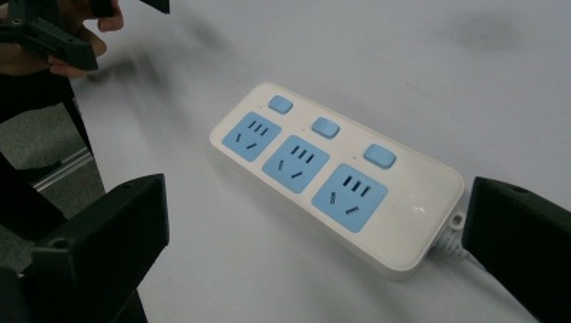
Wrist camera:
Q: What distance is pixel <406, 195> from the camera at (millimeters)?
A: 177 mm.
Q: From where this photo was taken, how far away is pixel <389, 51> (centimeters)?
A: It's 27.7 cm away.
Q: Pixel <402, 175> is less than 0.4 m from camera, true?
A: Yes.
